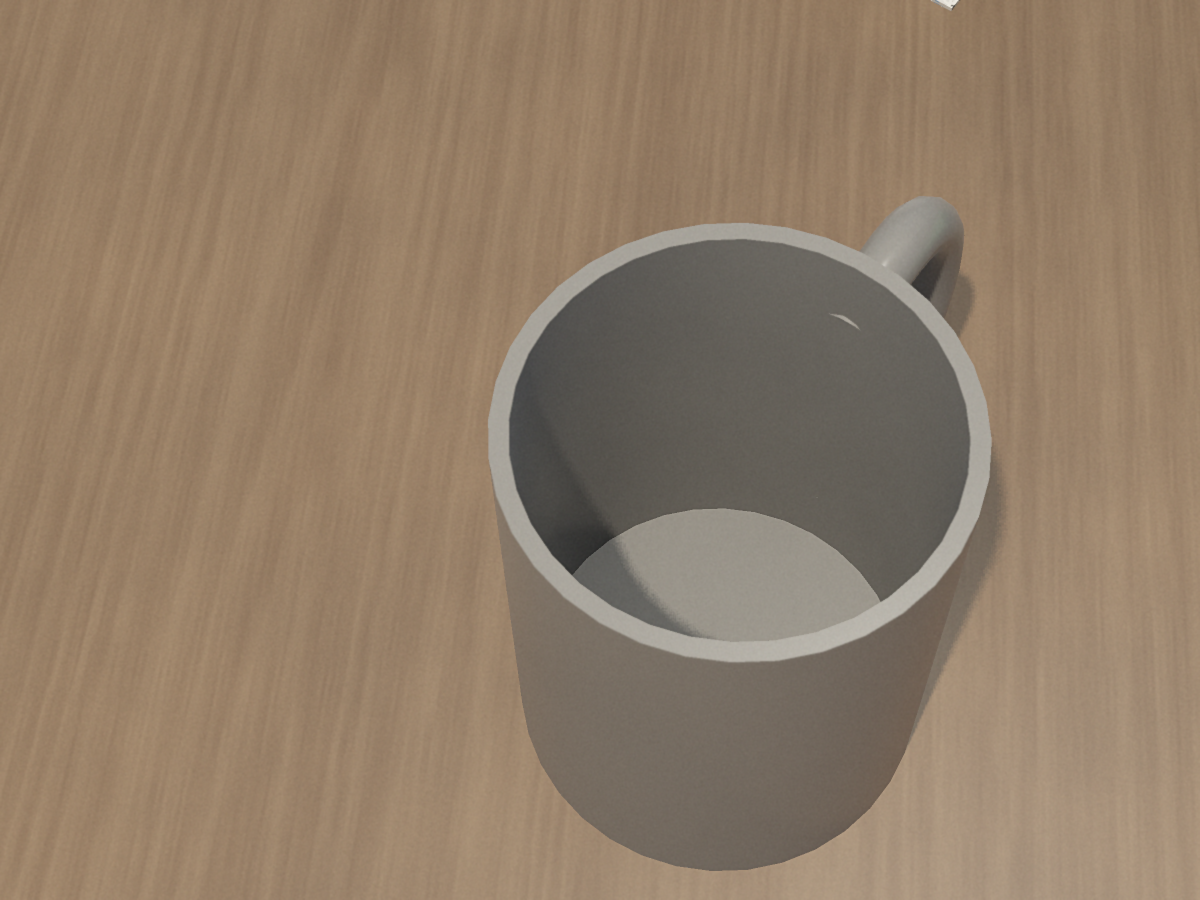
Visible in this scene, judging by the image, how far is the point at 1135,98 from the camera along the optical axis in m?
0.445

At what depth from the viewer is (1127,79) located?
447 millimetres

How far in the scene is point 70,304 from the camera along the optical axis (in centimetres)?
42.4

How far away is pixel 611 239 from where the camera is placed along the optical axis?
0.430 metres

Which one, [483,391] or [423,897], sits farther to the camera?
[483,391]

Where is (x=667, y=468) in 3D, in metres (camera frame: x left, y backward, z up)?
(-0.012, -0.378, -0.003)

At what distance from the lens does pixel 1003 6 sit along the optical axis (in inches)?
18.02

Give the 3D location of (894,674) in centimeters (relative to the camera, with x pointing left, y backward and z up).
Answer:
(-4.4, -30.8, -3.3)

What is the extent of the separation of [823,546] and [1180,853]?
0.084 metres

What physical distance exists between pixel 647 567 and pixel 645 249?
0.091 m

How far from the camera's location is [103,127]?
0.446 m

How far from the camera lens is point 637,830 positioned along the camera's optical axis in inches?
13.98

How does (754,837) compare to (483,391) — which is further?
(483,391)

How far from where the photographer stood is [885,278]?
0.312m

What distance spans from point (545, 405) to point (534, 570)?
0.139 feet

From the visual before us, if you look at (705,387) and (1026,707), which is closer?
(705,387)
